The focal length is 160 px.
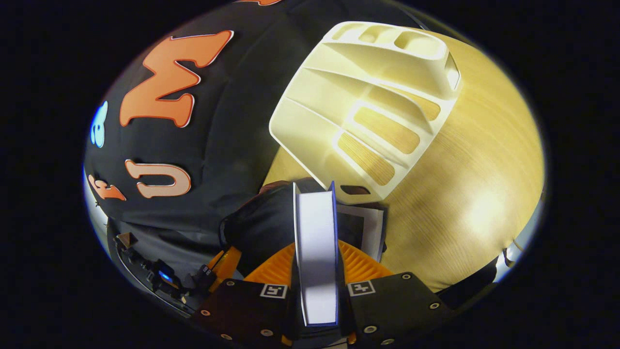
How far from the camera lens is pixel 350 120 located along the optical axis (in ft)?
1.166

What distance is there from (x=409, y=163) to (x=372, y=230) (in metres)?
0.152

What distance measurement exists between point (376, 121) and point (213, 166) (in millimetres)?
565

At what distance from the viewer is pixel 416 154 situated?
0.231 metres

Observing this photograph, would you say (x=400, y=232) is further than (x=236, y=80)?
No

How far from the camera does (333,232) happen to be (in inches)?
4.36

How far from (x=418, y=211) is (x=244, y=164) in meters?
0.615

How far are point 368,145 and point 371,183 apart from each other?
0.096 metres

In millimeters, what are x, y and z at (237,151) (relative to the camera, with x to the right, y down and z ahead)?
(-281, -117, 535)

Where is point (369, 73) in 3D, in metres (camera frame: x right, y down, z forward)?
(0.141, -0.286, 0.270)

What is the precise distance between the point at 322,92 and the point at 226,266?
0.412m

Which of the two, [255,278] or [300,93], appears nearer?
[255,278]

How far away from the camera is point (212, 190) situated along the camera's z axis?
55.8 centimetres

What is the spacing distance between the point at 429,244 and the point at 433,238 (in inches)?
0.51

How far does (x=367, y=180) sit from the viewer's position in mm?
313

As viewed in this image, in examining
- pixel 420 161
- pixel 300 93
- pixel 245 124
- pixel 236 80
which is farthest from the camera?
pixel 245 124

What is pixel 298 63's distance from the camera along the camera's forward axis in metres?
0.375

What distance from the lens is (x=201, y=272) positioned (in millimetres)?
148

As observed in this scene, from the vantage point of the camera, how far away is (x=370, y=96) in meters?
0.292

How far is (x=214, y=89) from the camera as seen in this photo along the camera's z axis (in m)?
0.301

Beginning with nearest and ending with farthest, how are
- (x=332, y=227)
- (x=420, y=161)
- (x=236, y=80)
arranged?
1. (x=332, y=227)
2. (x=420, y=161)
3. (x=236, y=80)

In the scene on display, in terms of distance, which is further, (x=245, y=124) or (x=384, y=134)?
(x=245, y=124)

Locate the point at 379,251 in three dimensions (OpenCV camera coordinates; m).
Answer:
(0.119, 0.143, 0.223)
